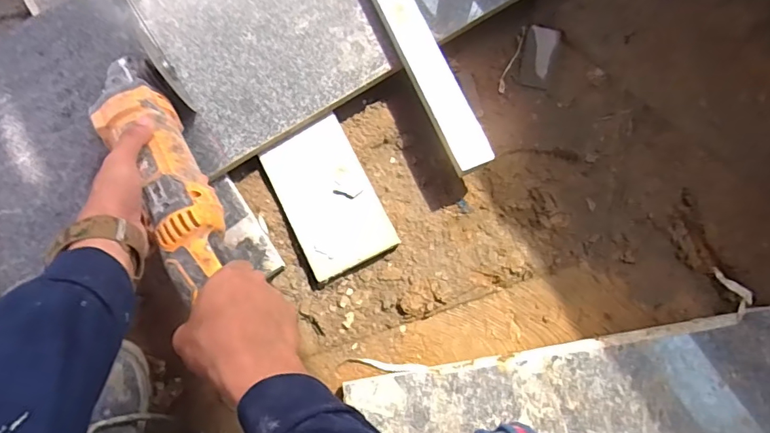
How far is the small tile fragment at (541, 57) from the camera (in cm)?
60.5
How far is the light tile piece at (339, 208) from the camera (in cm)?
55.3
